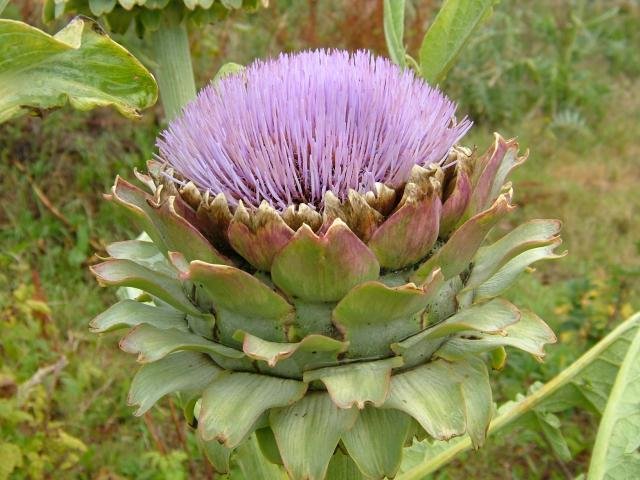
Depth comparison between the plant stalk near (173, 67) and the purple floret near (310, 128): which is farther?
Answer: plant stalk
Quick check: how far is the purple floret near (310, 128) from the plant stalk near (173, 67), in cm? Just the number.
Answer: 12.2
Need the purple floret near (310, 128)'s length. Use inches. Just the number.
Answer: 3.4
